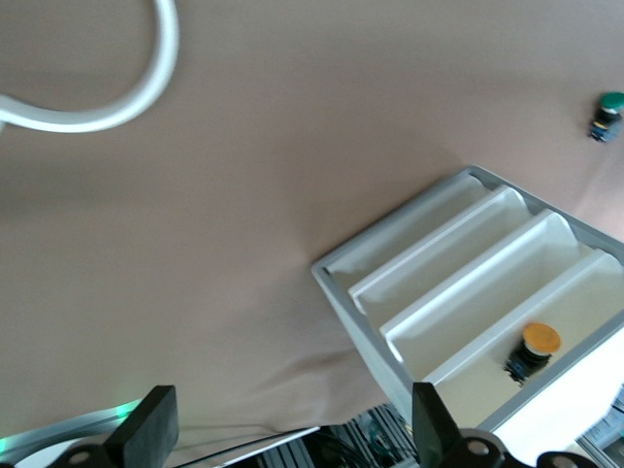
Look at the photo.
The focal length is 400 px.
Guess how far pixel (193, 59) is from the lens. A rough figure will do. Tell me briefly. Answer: About 14 in from the camera.
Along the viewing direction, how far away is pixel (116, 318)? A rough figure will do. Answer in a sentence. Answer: It's about 18 in away.
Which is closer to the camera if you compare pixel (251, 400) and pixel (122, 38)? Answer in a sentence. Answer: Pixel (122, 38) is the nearer one.
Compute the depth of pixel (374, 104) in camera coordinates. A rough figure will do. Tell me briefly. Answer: Maybe 18 in.
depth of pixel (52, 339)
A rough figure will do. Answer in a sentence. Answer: The camera is 17 in from pixel (52, 339).
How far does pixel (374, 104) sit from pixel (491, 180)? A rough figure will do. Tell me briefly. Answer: About 8 in.
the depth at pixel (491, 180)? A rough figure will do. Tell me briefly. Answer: Depth: 21 in.
